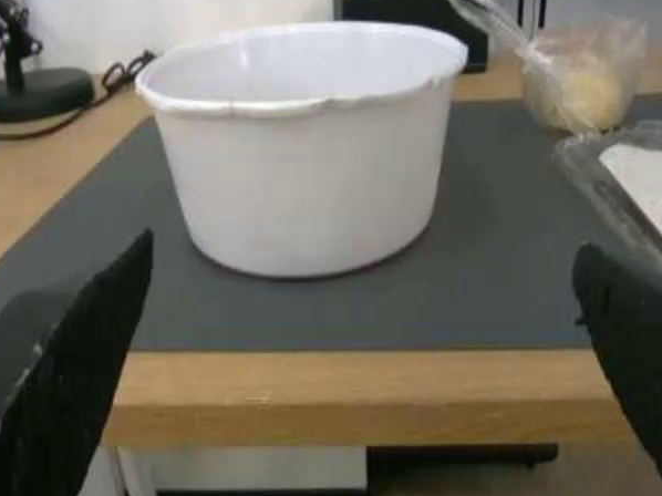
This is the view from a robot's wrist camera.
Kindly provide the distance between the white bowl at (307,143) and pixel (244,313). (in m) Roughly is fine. 0.09
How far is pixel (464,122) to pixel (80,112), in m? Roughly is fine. 0.48
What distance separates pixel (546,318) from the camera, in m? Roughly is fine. 0.31
